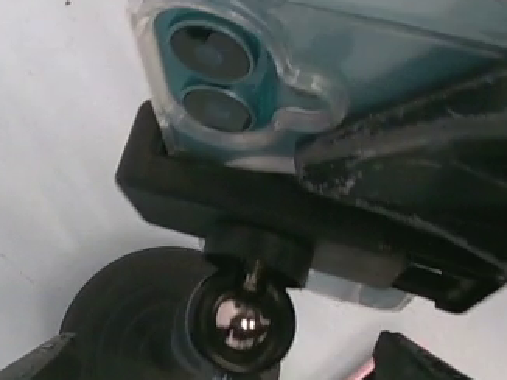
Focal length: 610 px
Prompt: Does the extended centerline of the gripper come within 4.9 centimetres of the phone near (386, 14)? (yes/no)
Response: no

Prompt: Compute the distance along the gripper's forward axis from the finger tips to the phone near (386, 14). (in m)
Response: approx. 0.006 metres

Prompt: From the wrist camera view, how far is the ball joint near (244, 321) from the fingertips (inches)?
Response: approx. 0.2 inches

